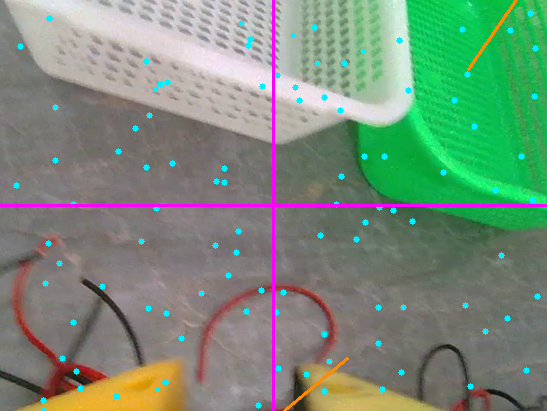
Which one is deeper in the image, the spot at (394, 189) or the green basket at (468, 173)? the spot at (394, 189)
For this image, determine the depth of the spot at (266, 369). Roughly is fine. 0.29 m
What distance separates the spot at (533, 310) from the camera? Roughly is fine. 0.43 m
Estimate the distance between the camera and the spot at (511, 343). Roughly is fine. 0.40 m
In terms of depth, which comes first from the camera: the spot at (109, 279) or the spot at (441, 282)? the spot at (109, 279)
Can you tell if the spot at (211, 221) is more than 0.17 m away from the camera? yes
